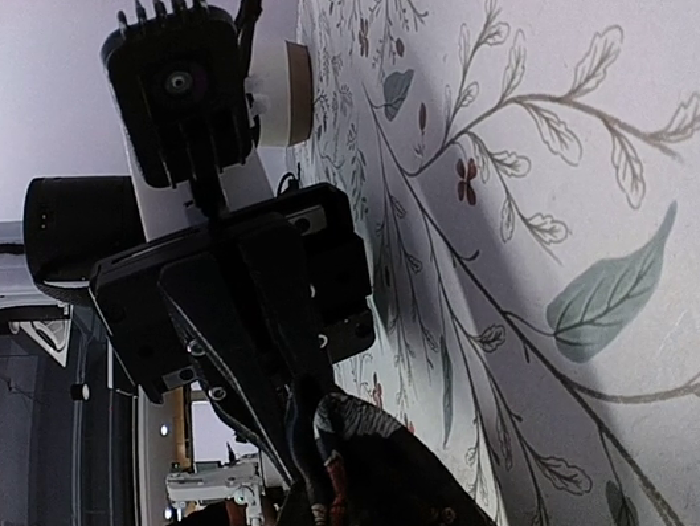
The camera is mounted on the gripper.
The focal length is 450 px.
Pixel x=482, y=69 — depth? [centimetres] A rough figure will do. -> 9 cm
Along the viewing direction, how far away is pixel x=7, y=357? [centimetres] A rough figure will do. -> 277 cm
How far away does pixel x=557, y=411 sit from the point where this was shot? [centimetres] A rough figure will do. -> 7 cm
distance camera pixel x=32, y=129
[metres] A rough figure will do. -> 0.48 m
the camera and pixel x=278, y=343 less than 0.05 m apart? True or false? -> False
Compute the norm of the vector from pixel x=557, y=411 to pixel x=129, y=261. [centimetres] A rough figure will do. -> 13 cm
